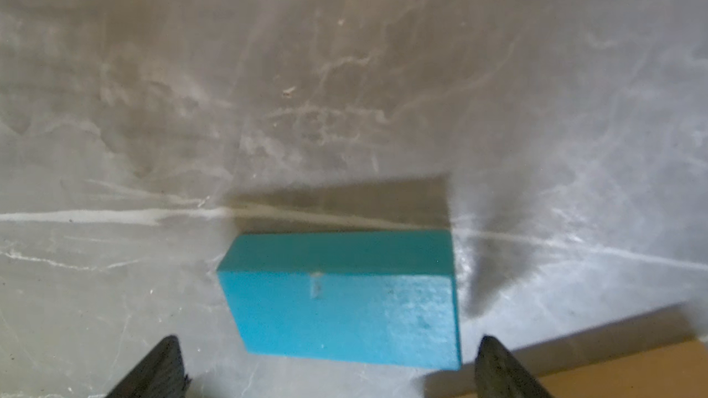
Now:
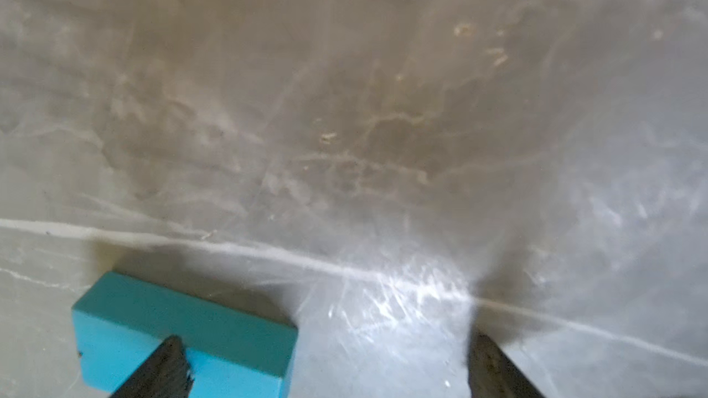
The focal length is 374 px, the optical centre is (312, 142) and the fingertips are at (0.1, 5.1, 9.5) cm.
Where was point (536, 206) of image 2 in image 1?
[492, 127]
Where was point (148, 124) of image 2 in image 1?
[134, 106]
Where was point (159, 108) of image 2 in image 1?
[139, 89]
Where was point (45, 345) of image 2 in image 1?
[87, 324]
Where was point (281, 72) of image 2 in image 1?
[236, 36]
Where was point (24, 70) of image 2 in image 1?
[25, 74]
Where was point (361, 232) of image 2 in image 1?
[336, 179]
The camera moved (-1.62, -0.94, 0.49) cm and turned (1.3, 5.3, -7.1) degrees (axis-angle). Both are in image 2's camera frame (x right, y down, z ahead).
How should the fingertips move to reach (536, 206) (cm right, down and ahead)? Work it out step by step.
Match in image 1: (492, 127)
Lens distortion: small
Without the rotation = (492, 127) rotated by (-1.3, -5.3, 7.1) degrees = (451, 155)
Shift in x = 451 - 536 = -85 px
Pixels from centre = 451 - 312 = 139 px
Depth = (focal length * move right - pixels from centre * move ahead) / shift = (374 * (-1.62) - 139 * 0.49) / (-85) = (-605.88 - 68.11) / (-85) = -673.99 / (-85) = 7.9 cm
Right of the camera = (x - centre x) * depth / focal length = (536 - 312) * 7.9 / 374 = 4.7 cm
Down from the camera = (y - centre y) * depth / focal length = (206 - 142) * 7.9 / 374 = 1.4 cm
Offset = (right, down, depth) - fingertips = (4.7, 1.4, 7.9) - (0.1, 5.1, 9.5) = (4.6, -3.7, -1.6) cm
Is that point where the fingertips would close? no
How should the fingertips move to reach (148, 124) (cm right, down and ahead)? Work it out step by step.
Match in image 1: (134, 106)
Lens distortion: small
Without the rotation = (134, 106) rotated by (-1.3, -5.3, 7.1) degrees = (96, 88)
Shift in x = 96 - 148 = -52 px
Pixels from centre = 96 - 312 = -216 px
Depth = (focal length * move right - pixels from centre * move ahead) / shift = (374 * (-1.62) - (-216) * 0.49) / (-52) = (-605.88 - (-105.84)) / (-52) = -500.04 / (-52) = 9.6 cm
Right of the camera = (x - centre x) * depth / focal length = (148 - 312) * 9.6 / 374 = -4.2 cm
Down from the camera = (y - centre y) * depth / focal length = (124 - 142) * 9.6 / 374 = -0.5 cm
Offset = (right, down, depth) - fingertips = (-4.2, -0.5, 9.6) - (0.1, 5.1, 9.5) = (-4.3, -5.6, 0.1) cm
Is that point where the fingertips would close? no
